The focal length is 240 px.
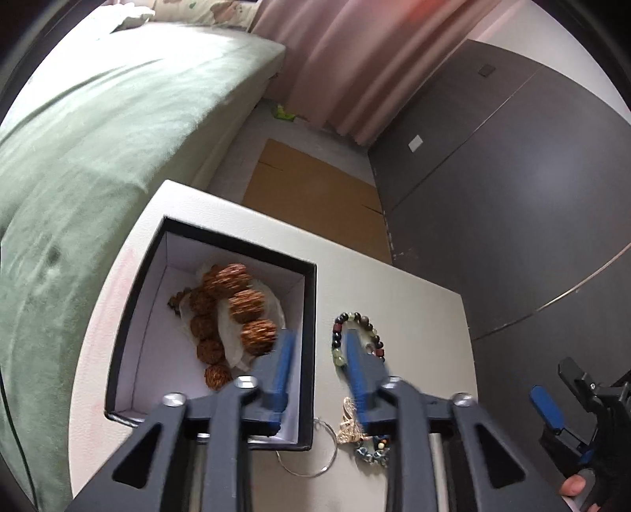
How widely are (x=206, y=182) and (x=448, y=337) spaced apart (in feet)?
2.12

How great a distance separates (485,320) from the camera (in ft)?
1.88

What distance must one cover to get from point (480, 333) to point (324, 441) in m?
0.63

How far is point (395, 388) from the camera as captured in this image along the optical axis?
74 mm

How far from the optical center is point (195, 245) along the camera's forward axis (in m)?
0.14

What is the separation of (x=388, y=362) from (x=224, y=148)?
717mm

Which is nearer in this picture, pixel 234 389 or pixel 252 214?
pixel 234 389

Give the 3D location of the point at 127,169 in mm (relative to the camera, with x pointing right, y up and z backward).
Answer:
(-195, 106, -174)

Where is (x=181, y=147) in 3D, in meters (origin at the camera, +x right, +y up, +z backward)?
(-0.178, 0.165, -0.251)

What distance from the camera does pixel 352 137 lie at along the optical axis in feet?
4.64

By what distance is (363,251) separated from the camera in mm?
976

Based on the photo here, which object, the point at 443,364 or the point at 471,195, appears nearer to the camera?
the point at 443,364

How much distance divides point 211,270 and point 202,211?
8.6cm

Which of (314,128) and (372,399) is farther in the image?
(314,128)

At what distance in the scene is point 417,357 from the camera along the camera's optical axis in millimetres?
242

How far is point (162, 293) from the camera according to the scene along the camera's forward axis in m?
0.15

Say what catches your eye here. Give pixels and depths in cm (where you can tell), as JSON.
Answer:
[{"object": "white table", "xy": [413, 299], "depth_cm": 28.4}, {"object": "black box", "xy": [174, 275], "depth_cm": 15.8}, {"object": "chunky brown bead bracelet", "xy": [233, 303]}, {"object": "beaded bracelet", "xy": [364, 320]}]

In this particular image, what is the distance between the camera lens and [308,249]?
241 millimetres
